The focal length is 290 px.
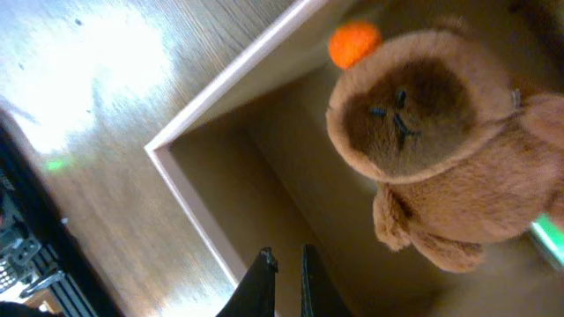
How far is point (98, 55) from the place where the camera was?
0.905ft

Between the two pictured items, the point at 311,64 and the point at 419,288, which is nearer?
the point at 311,64

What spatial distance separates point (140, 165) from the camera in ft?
0.939

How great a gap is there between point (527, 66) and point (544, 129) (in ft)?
0.277

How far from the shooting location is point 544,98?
105 mm

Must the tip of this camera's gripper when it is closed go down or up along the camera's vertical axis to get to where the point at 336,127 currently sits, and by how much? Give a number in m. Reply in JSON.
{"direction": "up", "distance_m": 0.048}

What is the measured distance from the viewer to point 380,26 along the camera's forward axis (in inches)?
7.28

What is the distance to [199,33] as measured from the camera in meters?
0.234

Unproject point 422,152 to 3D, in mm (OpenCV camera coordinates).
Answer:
(59, -2, 118)

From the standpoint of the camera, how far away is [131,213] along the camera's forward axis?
0.305 m

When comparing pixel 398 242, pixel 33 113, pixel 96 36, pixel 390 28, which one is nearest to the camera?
pixel 398 242

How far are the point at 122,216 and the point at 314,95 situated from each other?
0.246m

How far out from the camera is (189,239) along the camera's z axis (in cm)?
28.3

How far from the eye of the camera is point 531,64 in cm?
16.2

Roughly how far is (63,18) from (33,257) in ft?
0.917

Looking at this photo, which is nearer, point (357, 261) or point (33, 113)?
point (357, 261)

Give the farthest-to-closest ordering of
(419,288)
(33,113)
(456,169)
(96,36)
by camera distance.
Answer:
1. (33,113)
2. (96,36)
3. (419,288)
4. (456,169)

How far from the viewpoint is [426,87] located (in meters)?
0.113

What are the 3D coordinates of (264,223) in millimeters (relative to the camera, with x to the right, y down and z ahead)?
(-9, 41, 179)

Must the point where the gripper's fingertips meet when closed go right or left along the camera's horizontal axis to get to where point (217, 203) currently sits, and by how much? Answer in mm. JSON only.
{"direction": "left", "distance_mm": 33}

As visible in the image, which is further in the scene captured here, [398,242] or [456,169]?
[398,242]

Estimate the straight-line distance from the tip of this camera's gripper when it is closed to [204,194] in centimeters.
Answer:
6.7

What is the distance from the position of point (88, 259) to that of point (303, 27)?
38.1 centimetres

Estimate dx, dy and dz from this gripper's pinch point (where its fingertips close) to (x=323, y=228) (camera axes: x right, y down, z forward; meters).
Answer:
(0.035, 0.022, 0.132)

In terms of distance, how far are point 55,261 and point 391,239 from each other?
389mm

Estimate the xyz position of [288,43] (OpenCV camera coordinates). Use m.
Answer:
(0.004, -0.050, 0.125)
